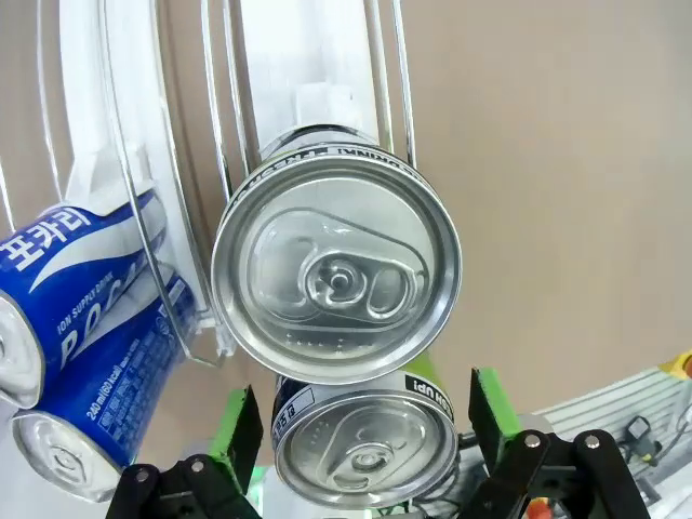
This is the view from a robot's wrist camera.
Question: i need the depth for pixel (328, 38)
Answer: 18.0 centimetres

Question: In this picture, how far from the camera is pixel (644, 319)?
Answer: 29.2 centimetres

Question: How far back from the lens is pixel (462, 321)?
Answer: 26.7 centimetres

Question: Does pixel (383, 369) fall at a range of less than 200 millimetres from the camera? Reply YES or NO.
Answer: YES

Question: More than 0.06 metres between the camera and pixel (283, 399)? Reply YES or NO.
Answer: YES

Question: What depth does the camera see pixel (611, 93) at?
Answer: 20.8 centimetres

